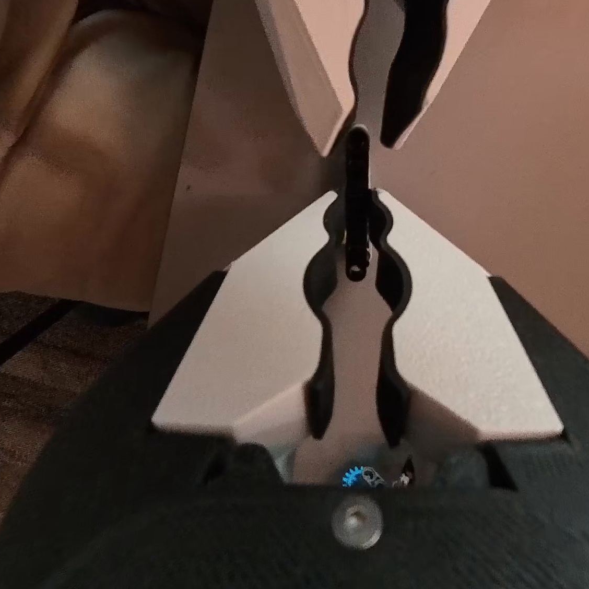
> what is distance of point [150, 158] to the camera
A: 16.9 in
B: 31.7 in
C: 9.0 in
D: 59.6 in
C
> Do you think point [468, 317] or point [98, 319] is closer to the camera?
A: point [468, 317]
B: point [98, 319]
A
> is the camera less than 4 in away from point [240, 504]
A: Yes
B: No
A
